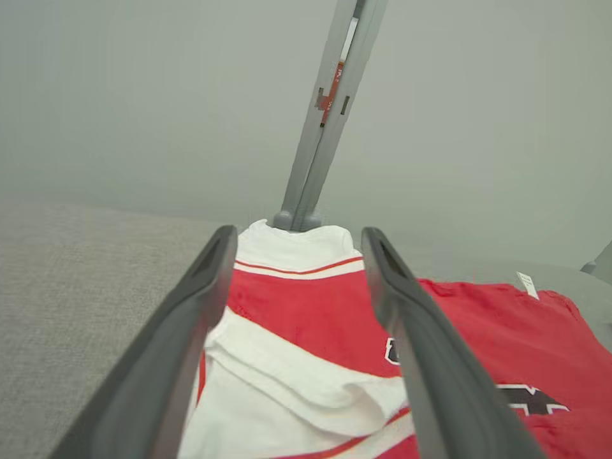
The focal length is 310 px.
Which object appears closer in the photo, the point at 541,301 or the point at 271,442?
the point at 271,442

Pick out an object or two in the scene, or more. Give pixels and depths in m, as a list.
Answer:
- white sleeve [290,389]: 0.179 m
- grey post [328,115]: 0.580 m

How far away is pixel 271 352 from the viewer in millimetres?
191

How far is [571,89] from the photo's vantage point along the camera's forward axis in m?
0.65

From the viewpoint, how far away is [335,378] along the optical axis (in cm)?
19.2

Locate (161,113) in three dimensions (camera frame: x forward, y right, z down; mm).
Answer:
(511, -248, -202)

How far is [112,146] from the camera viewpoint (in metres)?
0.52

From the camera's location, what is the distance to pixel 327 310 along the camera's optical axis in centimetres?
24.9

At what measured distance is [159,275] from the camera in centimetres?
24.2

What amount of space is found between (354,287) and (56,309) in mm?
222

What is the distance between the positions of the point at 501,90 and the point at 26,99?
86.7cm

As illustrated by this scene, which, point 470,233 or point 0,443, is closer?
point 0,443

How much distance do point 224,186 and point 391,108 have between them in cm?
35.9

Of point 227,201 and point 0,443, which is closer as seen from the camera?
point 0,443

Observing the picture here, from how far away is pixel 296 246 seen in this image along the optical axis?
1.081 ft

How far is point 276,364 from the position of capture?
187 mm

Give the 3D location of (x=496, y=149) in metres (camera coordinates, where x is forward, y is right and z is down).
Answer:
(0.697, 0.426, -0.180)

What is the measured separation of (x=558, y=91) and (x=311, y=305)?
75.5 centimetres
